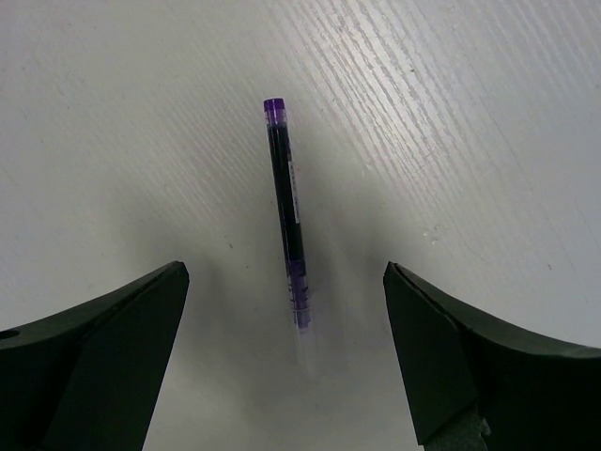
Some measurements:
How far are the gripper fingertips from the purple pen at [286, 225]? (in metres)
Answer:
0.04 m
